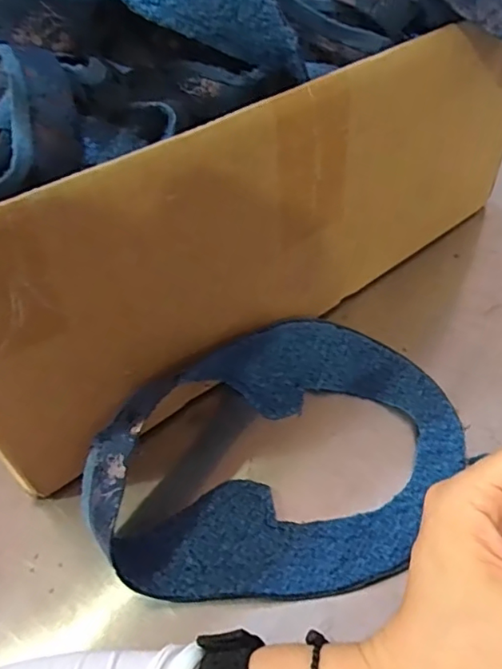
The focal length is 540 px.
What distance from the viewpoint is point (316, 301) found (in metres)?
0.438

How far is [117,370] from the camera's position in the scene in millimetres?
331

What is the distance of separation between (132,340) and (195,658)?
173mm

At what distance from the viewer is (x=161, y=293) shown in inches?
12.51

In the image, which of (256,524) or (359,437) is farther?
(359,437)

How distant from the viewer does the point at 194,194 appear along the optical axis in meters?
0.287

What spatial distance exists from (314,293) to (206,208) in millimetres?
153

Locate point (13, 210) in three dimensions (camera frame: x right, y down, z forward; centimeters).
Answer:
(-10.3, -5.4, 23.3)

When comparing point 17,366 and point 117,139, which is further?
point 117,139

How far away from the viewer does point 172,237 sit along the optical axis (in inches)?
11.67

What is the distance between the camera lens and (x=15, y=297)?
25.3 centimetres

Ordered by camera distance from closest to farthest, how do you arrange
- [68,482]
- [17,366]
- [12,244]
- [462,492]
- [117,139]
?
1. [462,492]
2. [12,244]
3. [17,366]
4. [117,139]
5. [68,482]

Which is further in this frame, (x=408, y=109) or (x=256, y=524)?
(x=408, y=109)

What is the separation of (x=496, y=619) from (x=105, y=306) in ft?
0.741

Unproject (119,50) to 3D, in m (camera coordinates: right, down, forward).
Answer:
(-0.088, -0.191, 0.362)

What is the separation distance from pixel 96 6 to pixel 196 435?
293mm

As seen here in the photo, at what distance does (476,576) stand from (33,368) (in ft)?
0.749

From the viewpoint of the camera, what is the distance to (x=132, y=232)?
0.275m

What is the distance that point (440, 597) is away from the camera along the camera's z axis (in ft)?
0.627

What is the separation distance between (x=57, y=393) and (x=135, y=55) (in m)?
0.236

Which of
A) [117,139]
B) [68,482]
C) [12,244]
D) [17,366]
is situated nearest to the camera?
[12,244]

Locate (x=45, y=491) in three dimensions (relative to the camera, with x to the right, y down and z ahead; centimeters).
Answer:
(-13.3, 10.1, 34.7)

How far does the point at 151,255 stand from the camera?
0.968 ft
